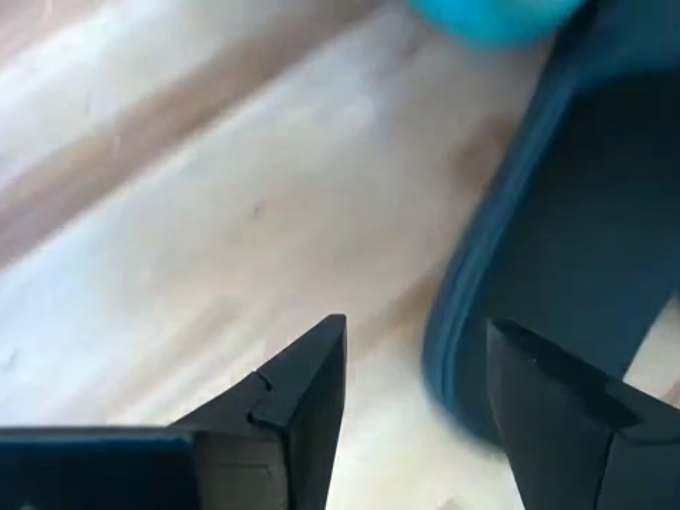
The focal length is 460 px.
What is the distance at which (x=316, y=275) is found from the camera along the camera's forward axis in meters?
0.171

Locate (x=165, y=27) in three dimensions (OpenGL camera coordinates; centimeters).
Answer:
(-5.4, 7.0, -14.7)

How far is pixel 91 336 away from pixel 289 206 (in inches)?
3.07

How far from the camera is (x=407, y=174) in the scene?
17.2 cm

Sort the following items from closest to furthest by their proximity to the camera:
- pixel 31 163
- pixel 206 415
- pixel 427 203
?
1. pixel 206 415
2. pixel 31 163
3. pixel 427 203

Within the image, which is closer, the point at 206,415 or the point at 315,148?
the point at 206,415

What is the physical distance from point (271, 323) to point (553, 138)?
0.430ft

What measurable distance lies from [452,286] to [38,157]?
0.146 metres

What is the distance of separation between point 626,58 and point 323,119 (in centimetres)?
12.0

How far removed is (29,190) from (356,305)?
11.1cm

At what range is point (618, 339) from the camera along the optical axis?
19.4cm

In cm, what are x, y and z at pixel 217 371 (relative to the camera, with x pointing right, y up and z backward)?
(-4.4, -4.2, -16.9)

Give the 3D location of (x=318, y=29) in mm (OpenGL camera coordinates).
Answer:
(-7, 76, -156)

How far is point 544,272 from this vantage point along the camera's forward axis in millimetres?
185

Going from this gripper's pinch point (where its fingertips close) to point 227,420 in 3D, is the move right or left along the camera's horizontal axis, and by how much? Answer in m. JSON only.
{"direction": "left", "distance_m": 0.034}

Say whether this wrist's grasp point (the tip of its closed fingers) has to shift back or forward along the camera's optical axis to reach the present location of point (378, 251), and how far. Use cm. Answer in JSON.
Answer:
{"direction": "forward", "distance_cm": 6.7}

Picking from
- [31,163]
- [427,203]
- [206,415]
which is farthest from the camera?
[427,203]

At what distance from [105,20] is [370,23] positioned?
0.272 feet

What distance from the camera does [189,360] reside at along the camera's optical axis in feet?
0.545

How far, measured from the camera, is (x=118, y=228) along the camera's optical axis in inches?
6.06

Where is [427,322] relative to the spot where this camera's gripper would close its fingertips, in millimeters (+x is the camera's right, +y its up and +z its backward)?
(16, -7, -77)

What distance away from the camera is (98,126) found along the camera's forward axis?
0.148 metres

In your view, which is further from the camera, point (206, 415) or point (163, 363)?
point (163, 363)

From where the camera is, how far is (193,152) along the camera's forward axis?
15.5cm

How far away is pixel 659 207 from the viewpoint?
183mm

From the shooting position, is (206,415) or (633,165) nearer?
(206,415)

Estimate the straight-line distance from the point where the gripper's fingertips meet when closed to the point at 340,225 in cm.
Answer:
7.2
